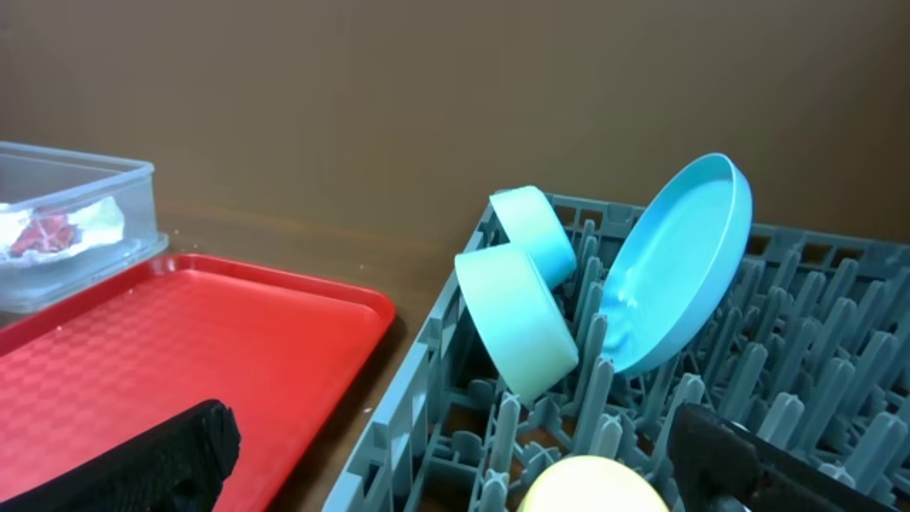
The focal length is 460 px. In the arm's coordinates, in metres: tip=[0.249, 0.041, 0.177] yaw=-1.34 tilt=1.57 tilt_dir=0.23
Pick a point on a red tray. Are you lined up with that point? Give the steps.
Red tray: pixel (201, 327)
Going straight down, the gripper lands: below the picture
Gap right in the picture ~ -0.220 m
Gap up in the picture ~ 0.291 m
Picture right, in the arm's axes = (cos(yaw), sin(yaw)) = (cos(-1.34), sin(-1.34)) = (0.229, -0.973)
Picture up, in the arm's axes = (-sin(yaw), cos(yaw)) = (0.973, 0.229)
Move = gap right * picture right + gap up * picture up = -0.220 * (0.229, -0.973) + 0.291 * (0.973, 0.229) = (0.233, 0.281) m
New position = tip + move = (0.249, 0.041) + (0.233, 0.281) = (0.482, 0.322) m
Distance to move = sqrt(0.233**2 + 0.281**2) = 0.365 m
Lined up (within 0.02 m)? 0.365 >= 0.02, so no
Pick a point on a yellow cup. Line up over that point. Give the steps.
Yellow cup: pixel (586, 484)
Going straight down, the gripper lands: below the picture
Gap right in the picture ~ 0.059 m
Gap up in the picture ~ 0.053 m
Picture right, in the arm's axes = (cos(yaw), sin(yaw)) = (cos(-1.34), sin(-1.34)) = (0.229, -0.973)
Picture up, in the arm's axes = (-sin(yaw), cos(yaw)) = (0.973, 0.229)
Move = gap right * picture right + gap up * picture up = 0.059 * (0.229, -0.973) + 0.053 * (0.973, 0.229) = (0.065, -0.045) m
New position = tip + move = (0.249, 0.041) + (0.065, -0.045) = (0.314, -0.004) m
Distance to move = sqrt(0.065**2 + (-0.045)**2) = 0.079 m
Lined up before moving (within 0.02 m)? 0.079 >= 0.02, so no
